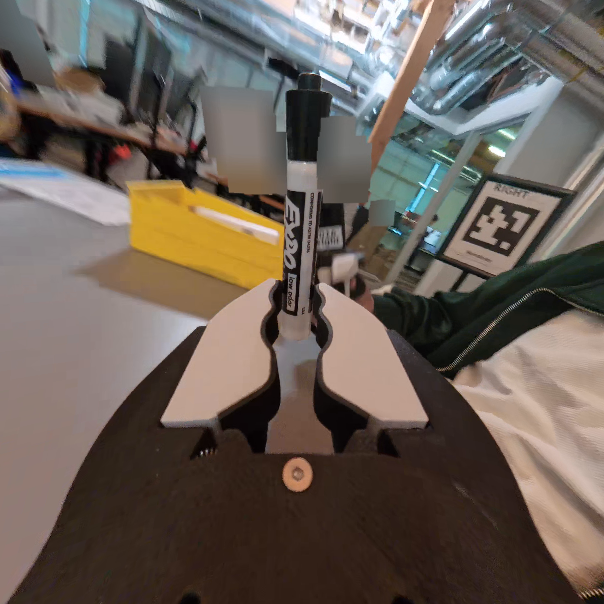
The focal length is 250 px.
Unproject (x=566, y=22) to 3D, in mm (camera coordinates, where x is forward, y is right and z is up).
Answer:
(1663, 1733, 1836)

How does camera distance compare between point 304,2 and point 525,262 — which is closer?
point 525,262

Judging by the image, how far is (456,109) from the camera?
11.818 ft

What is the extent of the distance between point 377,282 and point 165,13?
6.23m

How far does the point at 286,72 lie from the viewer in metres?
2.72

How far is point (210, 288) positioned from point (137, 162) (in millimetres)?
3175

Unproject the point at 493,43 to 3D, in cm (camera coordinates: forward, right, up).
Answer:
(199.5, 151.0, 203.5)

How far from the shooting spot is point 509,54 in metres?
2.32

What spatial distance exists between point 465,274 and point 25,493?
3.535 ft

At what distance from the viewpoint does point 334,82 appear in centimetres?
461.2

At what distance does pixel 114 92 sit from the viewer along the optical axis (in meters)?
3.11

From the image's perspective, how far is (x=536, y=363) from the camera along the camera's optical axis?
28.7 cm

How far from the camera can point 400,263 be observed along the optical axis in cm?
401.9

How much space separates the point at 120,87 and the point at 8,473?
13.990 ft

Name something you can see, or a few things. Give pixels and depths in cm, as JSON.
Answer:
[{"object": "yellow bin", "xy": [202, 228], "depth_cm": 41.5}, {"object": "grey table", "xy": [65, 327], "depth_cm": 24.5}]

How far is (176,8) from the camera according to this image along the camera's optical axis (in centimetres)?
448.0

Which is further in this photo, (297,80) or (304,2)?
(304,2)

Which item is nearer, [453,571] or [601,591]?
[453,571]
